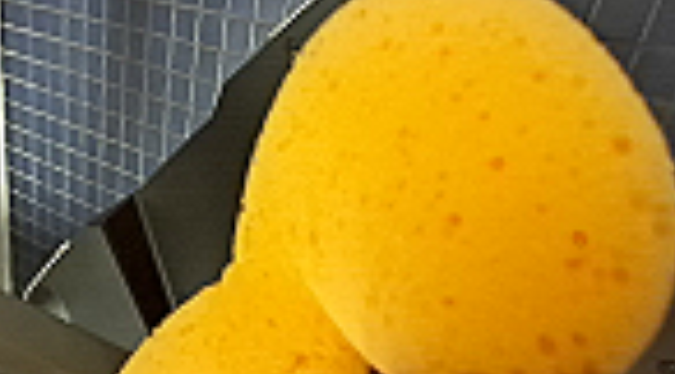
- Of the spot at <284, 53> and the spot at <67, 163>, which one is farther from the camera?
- the spot at <67, 163>
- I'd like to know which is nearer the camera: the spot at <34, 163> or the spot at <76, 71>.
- the spot at <76, 71>
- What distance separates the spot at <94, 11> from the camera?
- 722 mm
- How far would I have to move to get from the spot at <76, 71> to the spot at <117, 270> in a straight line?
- 560 mm
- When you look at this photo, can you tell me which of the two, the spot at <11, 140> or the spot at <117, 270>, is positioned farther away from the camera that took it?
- the spot at <11, 140>
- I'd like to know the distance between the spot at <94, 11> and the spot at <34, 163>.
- 396 mm
